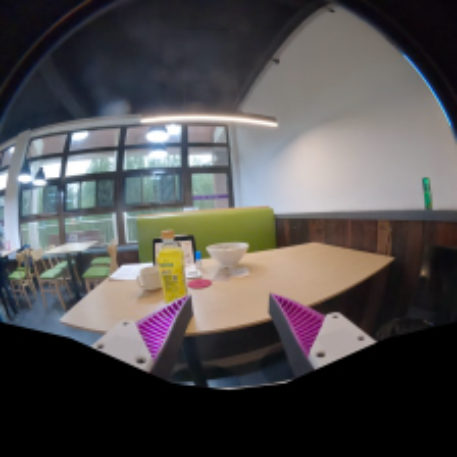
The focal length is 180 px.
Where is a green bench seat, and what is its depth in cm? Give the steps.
Location: (241, 223)
Edge pixels: (139, 239), (274, 227)
Size in pixels = sqrt((274 - 139)^2 + (239 - 227)^2) = 136 px
Real size: about 128.4 cm
Distance from the camera = focal length * real size / size in pixels = 180 * 128.4 / 136 = 169.9 cm
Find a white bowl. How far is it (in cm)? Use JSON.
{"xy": [227, 256], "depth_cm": 76.5}
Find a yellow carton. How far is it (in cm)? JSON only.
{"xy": [172, 268], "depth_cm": 37.1}
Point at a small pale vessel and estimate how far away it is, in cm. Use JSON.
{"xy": [147, 280], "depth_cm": 54.4}
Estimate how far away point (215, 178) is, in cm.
352.1
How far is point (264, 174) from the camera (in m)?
2.429
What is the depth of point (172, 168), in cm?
319.5
